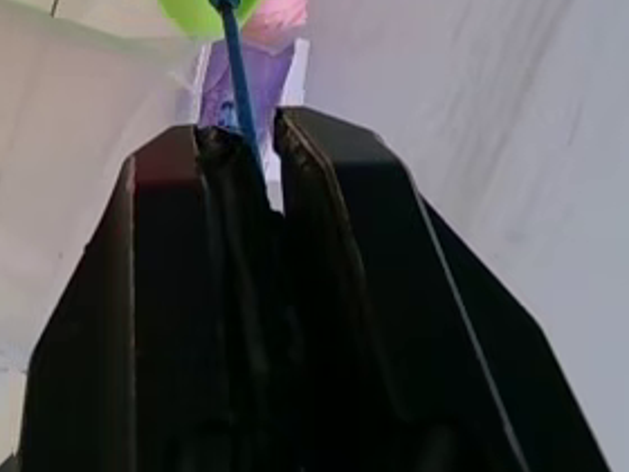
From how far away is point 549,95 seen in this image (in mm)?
671

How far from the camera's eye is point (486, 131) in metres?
0.68

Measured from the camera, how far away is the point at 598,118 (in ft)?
2.19

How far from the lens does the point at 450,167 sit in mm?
691

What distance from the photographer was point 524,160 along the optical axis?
683 millimetres

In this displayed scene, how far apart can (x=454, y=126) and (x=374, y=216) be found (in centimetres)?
62.8

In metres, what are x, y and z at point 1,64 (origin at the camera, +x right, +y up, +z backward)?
(-0.076, 0.041, -0.202)

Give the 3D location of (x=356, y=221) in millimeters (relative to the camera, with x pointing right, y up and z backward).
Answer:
(3, 1, -69)

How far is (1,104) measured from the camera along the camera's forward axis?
0.20 m

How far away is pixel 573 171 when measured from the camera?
0.68m

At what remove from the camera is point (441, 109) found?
2.234 ft

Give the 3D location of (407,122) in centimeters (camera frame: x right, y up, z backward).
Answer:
(6.9, 8.7, -68.3)

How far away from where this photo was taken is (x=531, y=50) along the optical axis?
666 millimetres
